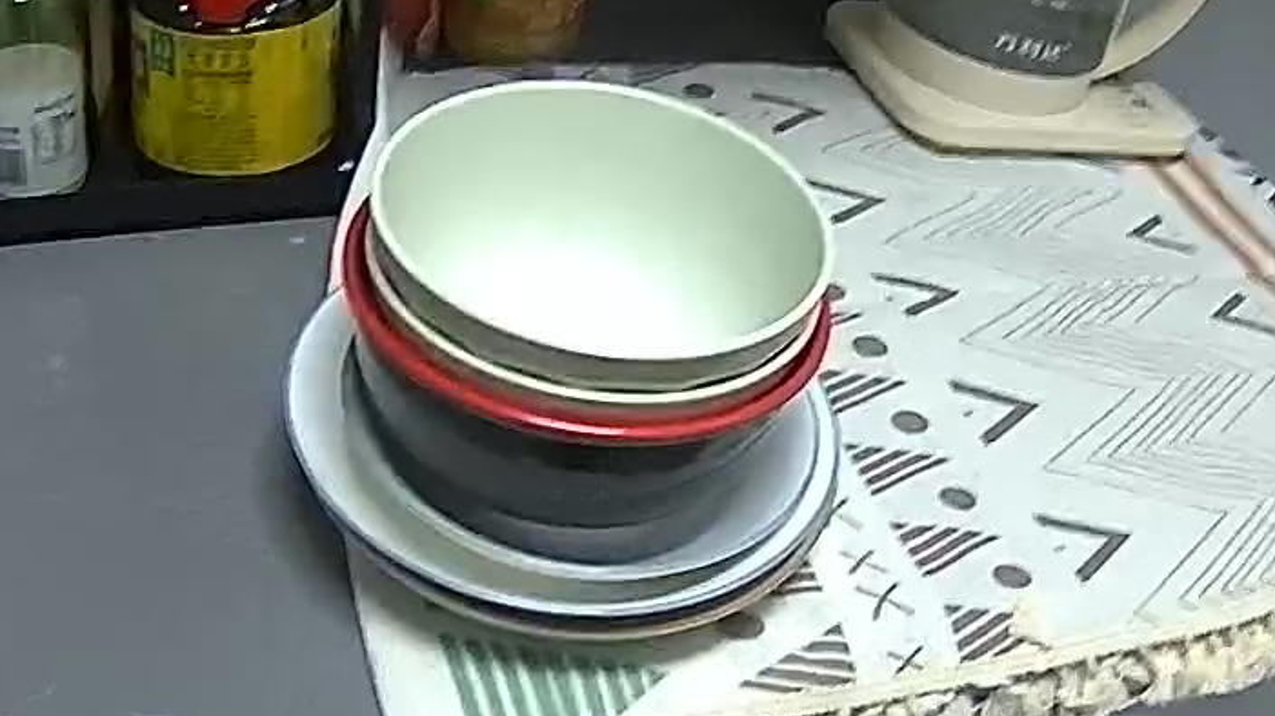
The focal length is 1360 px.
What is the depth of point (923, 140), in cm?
79.4
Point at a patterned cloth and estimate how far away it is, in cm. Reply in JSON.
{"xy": [1146, 431], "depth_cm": 63.0}
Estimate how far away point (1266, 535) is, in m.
0.592
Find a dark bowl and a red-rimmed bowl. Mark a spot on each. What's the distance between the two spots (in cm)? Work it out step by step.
Dark bowl: at (601, 504), depth ≈ 43.9 cm
Red-rimmed bowl: at (461, 389), depth ≈ 41.0 cm
Difference across the image ≈ 5.5 cm
Depth difference = 43.9 - 41.0 = 2.9 cm
Total distance = √(difference across the image² + depth difference²) = √(5.5² + 2.9²) = 6.2 cm
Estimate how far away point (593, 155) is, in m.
0.497
